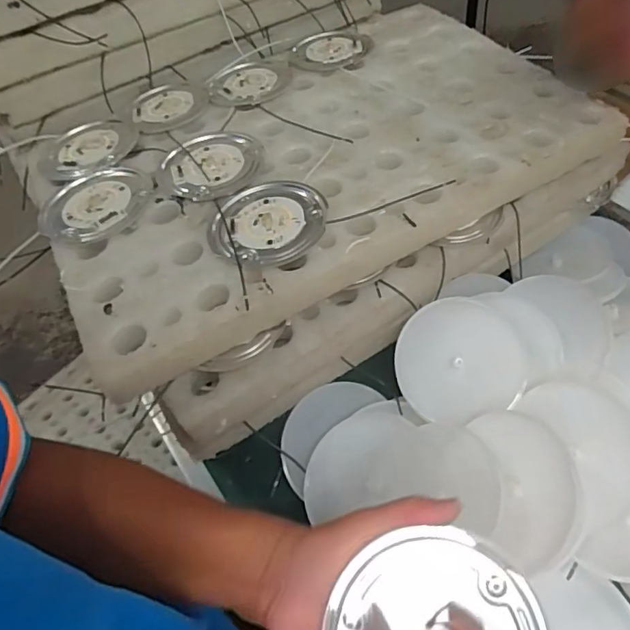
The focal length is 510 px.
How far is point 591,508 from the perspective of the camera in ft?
1.269

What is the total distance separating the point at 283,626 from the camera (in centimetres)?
28.5

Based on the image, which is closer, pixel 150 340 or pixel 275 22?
pixel 150 340

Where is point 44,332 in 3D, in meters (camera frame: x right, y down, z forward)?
(-0.842, 0.044, 1.709)

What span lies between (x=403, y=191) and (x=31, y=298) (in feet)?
5.474

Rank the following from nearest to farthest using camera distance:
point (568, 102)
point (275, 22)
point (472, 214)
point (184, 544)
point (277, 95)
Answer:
1. point (184, 544)
2. point (472, 214)
3. point (568, 102)
4. point (277, 95)
5. point (275, 22)

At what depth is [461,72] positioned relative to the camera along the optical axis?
0.574 meters

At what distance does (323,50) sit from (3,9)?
345 millimetres

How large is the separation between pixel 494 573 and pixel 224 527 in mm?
154

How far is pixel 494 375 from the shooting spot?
0.448 m

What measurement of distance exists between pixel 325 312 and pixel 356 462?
5.05 inches

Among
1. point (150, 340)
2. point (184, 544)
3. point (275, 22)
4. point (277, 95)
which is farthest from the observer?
point (275, 22)

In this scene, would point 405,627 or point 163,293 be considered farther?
point 163,293

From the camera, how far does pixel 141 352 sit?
1.307 ft

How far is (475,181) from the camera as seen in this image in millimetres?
458

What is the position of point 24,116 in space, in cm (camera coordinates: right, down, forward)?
(-33.2, -23.2, 61.0)

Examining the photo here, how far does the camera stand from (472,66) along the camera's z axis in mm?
581

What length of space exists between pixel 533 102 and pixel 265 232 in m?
0.327

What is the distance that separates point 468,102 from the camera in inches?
21.04

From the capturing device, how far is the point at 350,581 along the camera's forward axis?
27.5 centimetres

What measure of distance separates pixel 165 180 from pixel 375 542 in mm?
388

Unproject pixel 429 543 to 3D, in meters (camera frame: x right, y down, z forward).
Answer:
(0.060, 0.117, 0.269)
